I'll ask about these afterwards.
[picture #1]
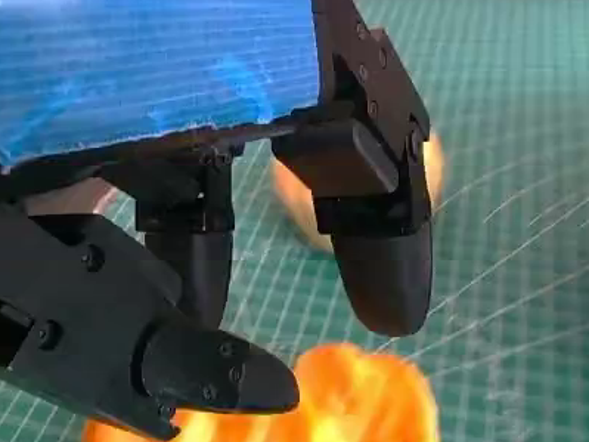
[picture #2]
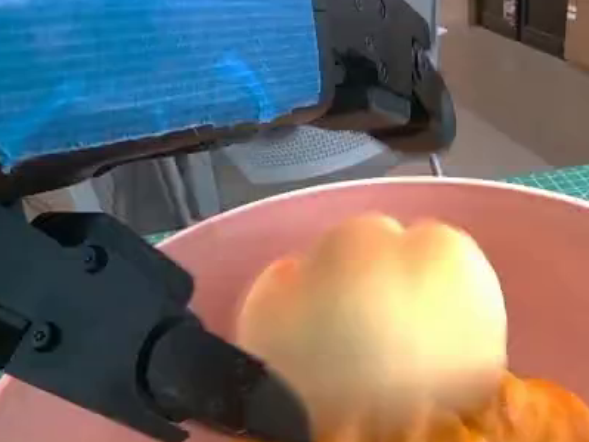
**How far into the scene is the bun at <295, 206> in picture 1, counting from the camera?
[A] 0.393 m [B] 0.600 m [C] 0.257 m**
C

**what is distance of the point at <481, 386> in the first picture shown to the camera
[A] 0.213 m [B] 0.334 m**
A

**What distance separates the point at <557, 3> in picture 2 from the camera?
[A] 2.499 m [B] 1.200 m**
A

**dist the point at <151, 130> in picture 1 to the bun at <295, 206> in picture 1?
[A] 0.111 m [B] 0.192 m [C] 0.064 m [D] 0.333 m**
B

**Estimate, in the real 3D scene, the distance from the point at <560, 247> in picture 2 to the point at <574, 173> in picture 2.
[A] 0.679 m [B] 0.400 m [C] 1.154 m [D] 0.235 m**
D

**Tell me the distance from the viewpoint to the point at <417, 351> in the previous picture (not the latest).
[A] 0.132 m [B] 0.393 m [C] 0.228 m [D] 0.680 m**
C

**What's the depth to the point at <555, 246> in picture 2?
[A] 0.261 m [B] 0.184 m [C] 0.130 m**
B

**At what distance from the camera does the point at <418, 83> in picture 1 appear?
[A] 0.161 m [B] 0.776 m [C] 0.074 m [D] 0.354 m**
D

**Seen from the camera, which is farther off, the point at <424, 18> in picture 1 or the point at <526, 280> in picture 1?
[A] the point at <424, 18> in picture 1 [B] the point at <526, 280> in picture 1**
A

